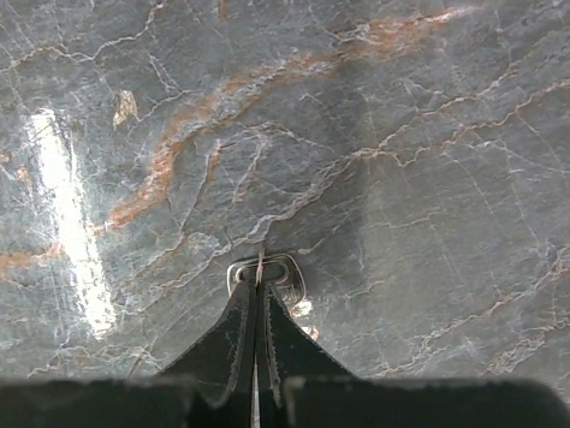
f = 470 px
how far the surface at (481, 147) from the surface at (444, 231)
2.8 cm

Give the depth of the surface at (4, 197) relative to the camera.
14.2 cm

How much distance separates the camera from the surface at (444, 231)?
15.3 cm

Determine whether the surface at (320, 248) is located at a distance greater than 9.8 cm from the camera.
Yep

Along the viewing direction, how far away is the surface at (206, 78)?
13.5 cm

Depth reading at the surface at (262, 22)?
13.1 cm

I'm wondering how far the surface at (4, 197) is from the surface at (262, 22).
9.5 cm

Say the depth of the surface at (13, 257).
14.8 cm

